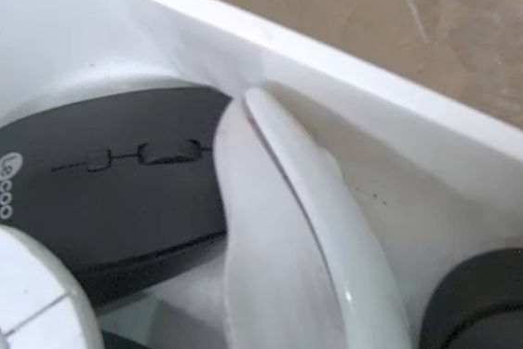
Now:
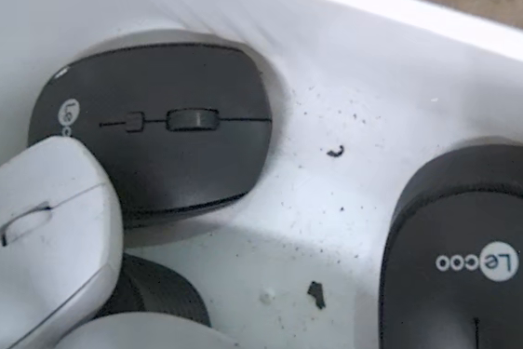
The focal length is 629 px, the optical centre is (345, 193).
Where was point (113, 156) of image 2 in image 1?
[90, 229]
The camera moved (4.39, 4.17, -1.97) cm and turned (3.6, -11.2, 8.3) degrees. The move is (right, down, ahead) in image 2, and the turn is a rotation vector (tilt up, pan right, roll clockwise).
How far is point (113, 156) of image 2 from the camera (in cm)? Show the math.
Same point in image 1: (90, 229)
Lens distortion: small
With the camera's turn undone = (90, 229) rotated by (-3.6, 11.2, -8.3) degrees = (233, 292)
Parallax in y = 292 - 156 = 136 px
Pixels from centre = 292 - 193 = 99 px
Depth = (focal length * move down - pixels from centre * move ahead) / parallax = (629 * 4.17 - 99 * (-1.97)) / 136 = (2622.93 - (-195.03)) / 136 = 2817.96 / 136 = 20.7 cm
